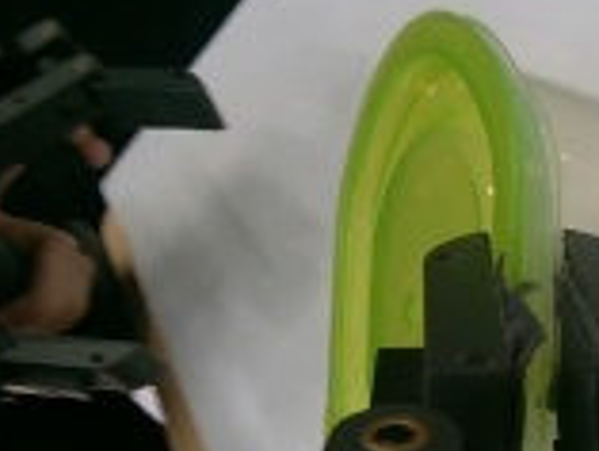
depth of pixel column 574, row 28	250 mm
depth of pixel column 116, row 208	466 mm
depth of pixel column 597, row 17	244 mm
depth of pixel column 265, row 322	312 mm
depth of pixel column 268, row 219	343 mm
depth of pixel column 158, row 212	424 mm
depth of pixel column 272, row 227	337 mm
